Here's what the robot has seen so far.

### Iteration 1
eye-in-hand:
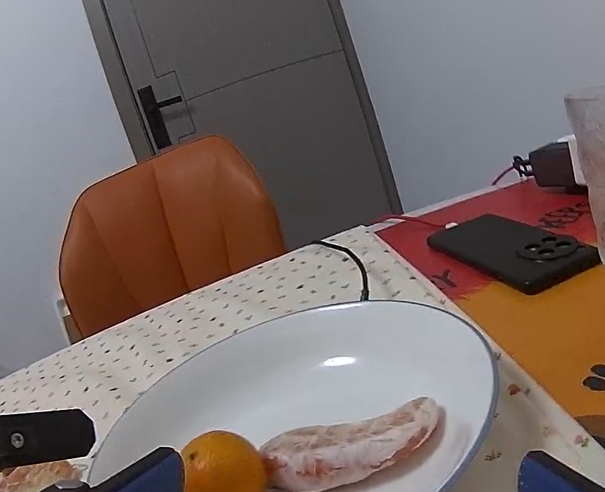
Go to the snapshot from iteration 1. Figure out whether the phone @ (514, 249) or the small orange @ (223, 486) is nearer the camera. The small orange
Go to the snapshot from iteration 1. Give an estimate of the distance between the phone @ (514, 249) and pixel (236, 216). About 69.2 cm

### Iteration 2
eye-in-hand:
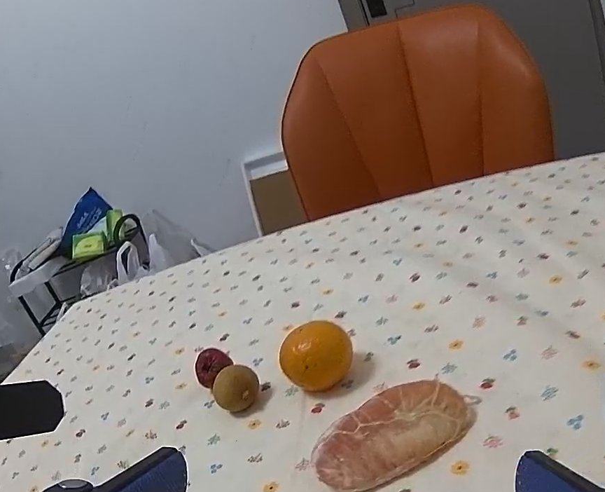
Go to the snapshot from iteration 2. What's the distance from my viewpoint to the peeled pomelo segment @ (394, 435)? About 21.2 cm
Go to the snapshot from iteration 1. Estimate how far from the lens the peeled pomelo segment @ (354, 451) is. About 21.0 cm
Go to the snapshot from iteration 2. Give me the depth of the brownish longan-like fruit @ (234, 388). About 28.3 cm
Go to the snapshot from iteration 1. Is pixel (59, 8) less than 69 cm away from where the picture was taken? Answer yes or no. No
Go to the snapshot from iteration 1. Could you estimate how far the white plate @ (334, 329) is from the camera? About 31.8 cm
